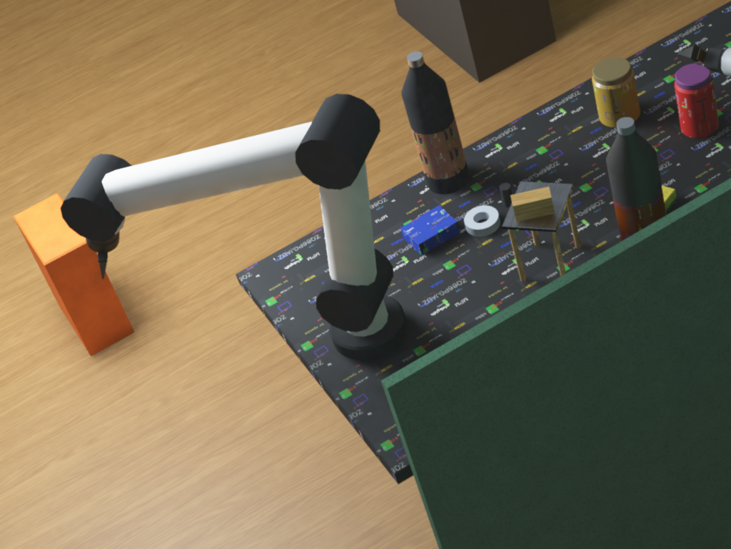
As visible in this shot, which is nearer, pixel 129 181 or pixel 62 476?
pixel 129 181

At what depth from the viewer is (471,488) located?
8.735 feet

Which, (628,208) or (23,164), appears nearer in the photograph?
(628,208)

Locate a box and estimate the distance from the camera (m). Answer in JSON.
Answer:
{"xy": [430, 229], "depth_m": 3.203}

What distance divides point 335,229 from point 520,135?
0.693 meters

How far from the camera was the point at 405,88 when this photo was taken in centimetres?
317.6

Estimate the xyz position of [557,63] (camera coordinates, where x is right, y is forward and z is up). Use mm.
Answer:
(528, 4557, 579)

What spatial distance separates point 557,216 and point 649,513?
549mm

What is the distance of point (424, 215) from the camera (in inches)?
127.49

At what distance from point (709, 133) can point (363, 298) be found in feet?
2.650

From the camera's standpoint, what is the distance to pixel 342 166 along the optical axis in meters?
2.698

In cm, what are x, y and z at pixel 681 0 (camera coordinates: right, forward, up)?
(88.0, 462.8, 76.3)

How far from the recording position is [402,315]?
3043mm

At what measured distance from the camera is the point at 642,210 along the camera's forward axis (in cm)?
292.6

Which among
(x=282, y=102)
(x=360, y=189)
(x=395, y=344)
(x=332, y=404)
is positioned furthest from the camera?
(x=282, y=102)

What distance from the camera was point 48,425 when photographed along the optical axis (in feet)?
13.147

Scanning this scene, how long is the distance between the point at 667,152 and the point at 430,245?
1.647ft

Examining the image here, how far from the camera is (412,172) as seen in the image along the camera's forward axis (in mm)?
4367
